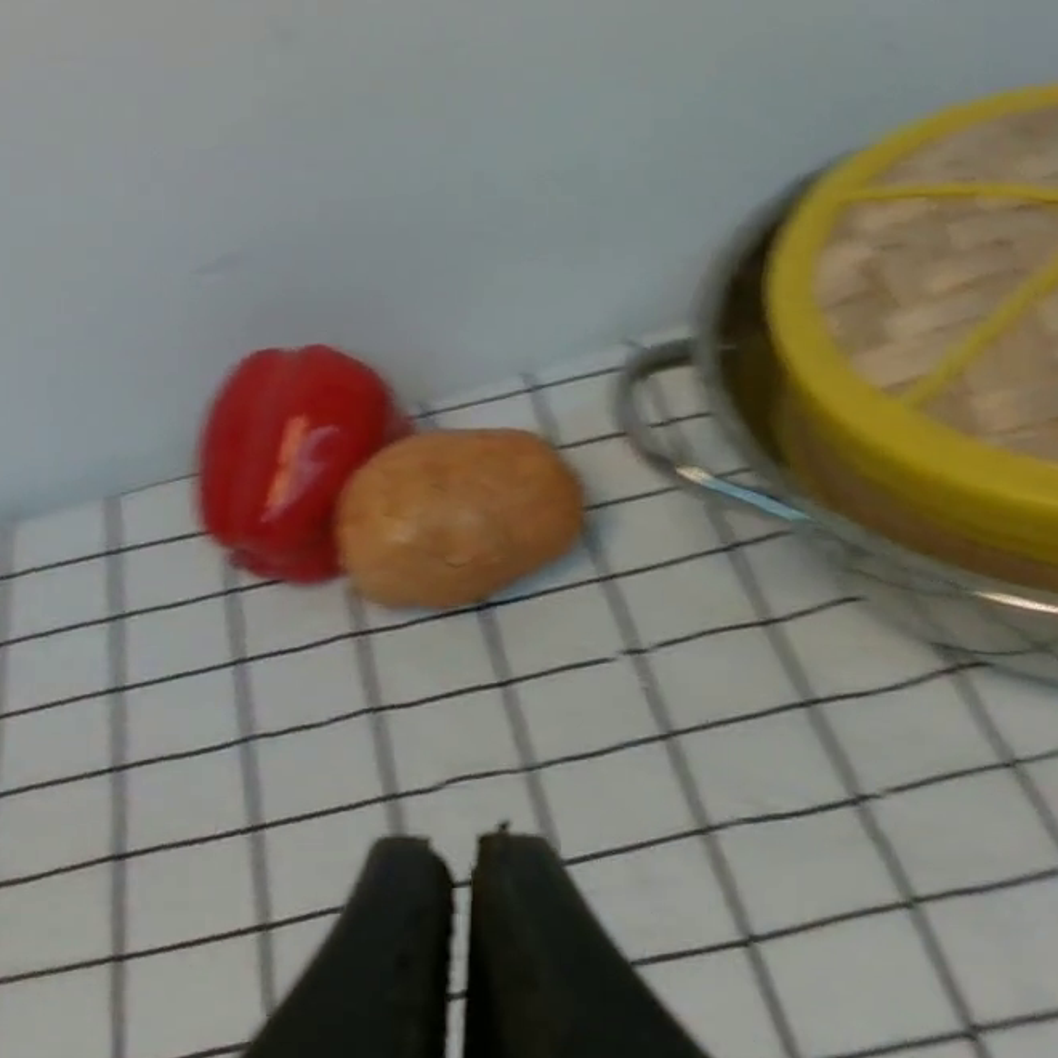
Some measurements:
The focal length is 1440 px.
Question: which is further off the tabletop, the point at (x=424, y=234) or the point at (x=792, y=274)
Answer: point at (x=792, y=274)

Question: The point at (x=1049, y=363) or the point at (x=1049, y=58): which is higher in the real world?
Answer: point at (x=1049, y=363)

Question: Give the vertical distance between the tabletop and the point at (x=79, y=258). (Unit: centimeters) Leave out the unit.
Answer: 10.3

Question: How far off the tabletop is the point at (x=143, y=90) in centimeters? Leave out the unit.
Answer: 15.7

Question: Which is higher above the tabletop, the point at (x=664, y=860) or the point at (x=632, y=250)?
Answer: point at (x=632, y=250)

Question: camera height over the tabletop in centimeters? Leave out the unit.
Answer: 37.6

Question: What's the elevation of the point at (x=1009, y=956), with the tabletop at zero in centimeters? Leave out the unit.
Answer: 0.0

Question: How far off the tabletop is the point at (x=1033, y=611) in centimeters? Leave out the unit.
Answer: 6.7

